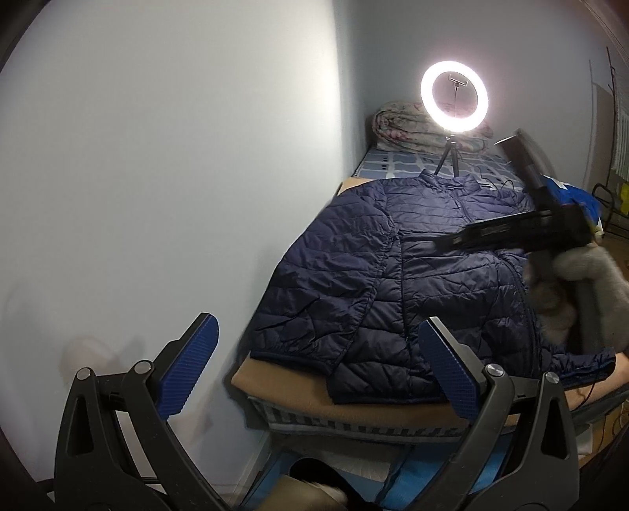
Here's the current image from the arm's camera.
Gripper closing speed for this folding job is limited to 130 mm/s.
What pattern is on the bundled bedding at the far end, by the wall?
It has a floral-looking pattern on a pale background.
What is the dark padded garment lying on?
It is lying on the bed.
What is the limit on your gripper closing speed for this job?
130 mm/s
By how much does the camera's distance to the surface at (385, 278) exceed its distance to the bed at pixel (354, 409) (centimeters)? Use a full sentence.
Depth-wise, the surface at (385, 278) exceeds the bed at pixel (354, 409) by 15.7 cm.
Would you say the rolled quilt at pixel (405, 128) or the bare wall at pixel (157, 177) is farther from the camera? Use a full sentence.
Of the rolled quilt at pixel (405, 128) and the bare wall at pixel (157, 177), the camera is farther from the rolled quilt.
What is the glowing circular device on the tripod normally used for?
It is normally used to give even lighting for photos or videos.
